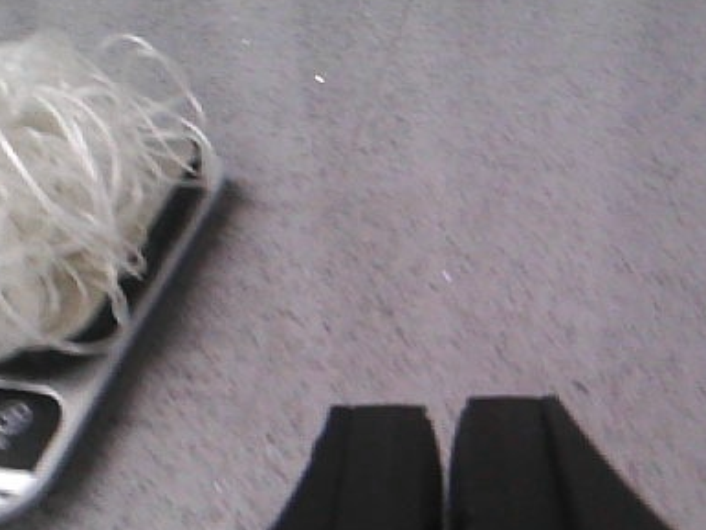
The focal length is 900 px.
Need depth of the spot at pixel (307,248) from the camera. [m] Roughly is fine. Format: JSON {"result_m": 0.42}
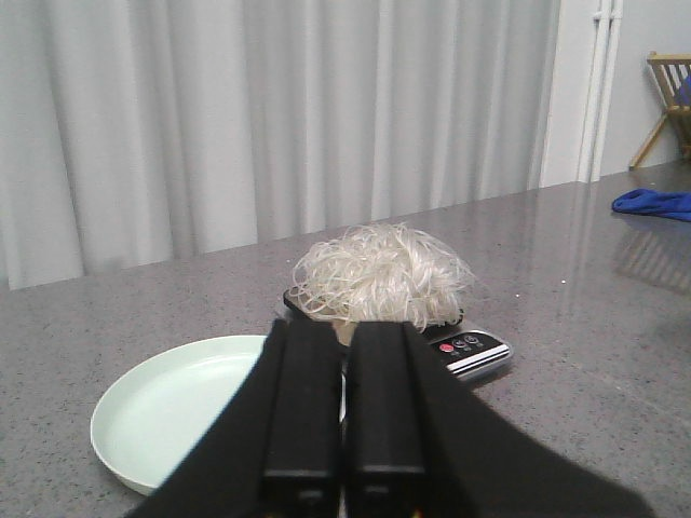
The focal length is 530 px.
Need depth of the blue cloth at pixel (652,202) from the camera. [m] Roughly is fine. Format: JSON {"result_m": 0.96}
